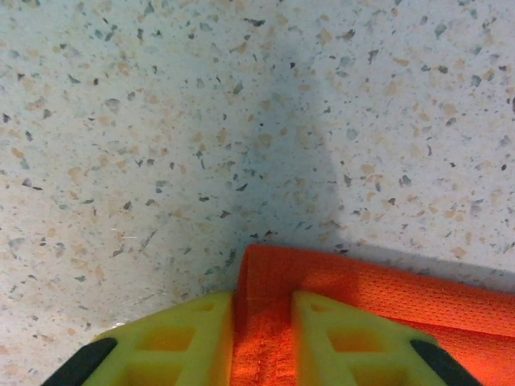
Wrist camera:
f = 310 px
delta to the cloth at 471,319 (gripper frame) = Right 0.063 metres, down 0.003 metres, back 0.001 metres
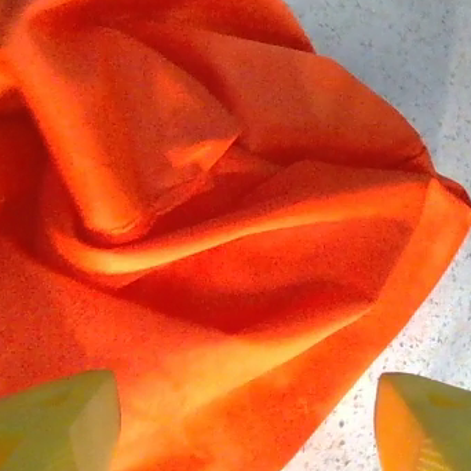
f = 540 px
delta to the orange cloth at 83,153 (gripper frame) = Left 0.050 metres, up 0.012 metres, forward 0.085 metres
